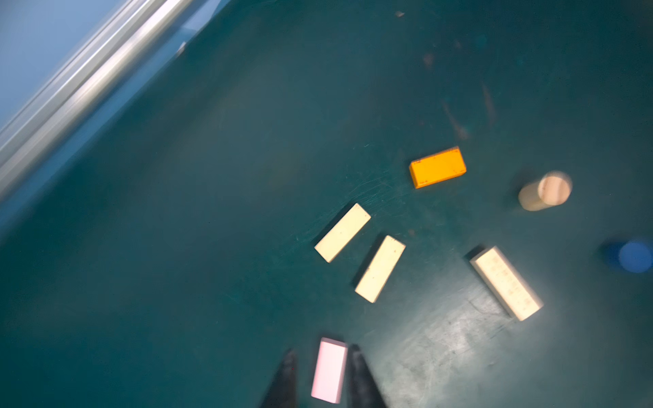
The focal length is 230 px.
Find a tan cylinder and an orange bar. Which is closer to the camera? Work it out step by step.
Tan cylinder: pixel (542, 194), depth ≈ 24.8 cm
Orange bar: pixel (438, 167), depth ≈ 27.7 cm
Compare the depths: 24.8 < 27.7
Answer: tan cylinder
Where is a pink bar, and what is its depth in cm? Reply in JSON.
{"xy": [332, 356], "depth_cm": 26.6}
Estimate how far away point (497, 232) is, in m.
0.274
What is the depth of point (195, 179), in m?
0.331
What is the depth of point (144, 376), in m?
0.305
